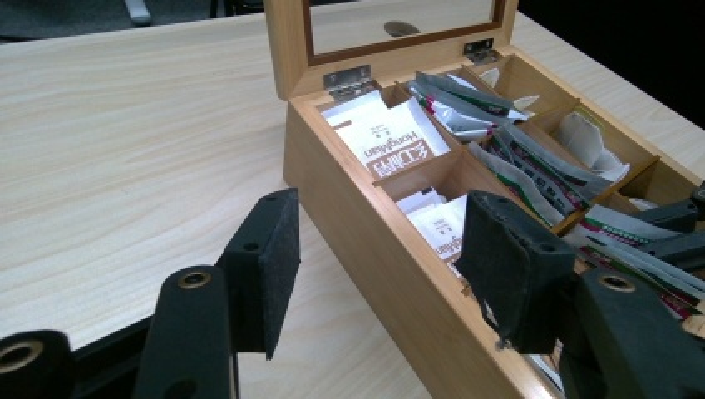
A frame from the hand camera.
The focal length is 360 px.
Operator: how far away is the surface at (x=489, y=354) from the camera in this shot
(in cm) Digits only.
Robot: 14.7
